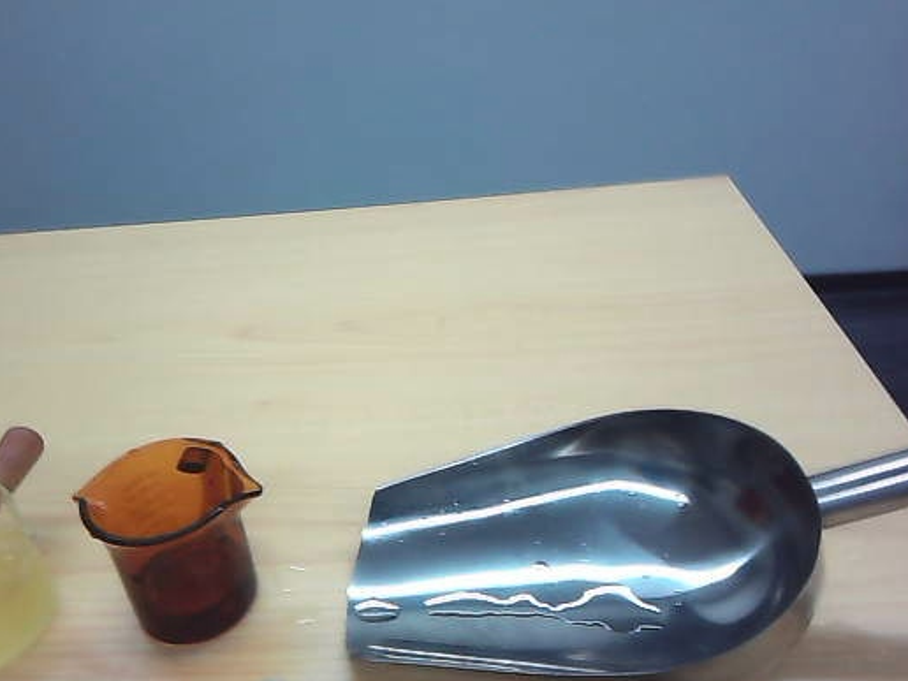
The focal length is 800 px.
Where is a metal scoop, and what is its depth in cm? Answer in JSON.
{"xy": [590, 546], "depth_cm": 30.4}
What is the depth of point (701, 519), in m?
0.29
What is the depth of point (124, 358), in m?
0.50
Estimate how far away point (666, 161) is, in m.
1.19
